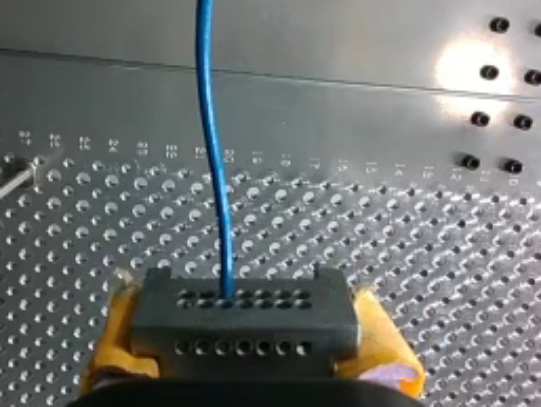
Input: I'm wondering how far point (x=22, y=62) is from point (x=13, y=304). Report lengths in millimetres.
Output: 176 mm
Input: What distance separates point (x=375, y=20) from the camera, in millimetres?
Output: 421 mm
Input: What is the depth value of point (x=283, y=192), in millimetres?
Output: 454 mm
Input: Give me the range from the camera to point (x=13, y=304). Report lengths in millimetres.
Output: 460 mm
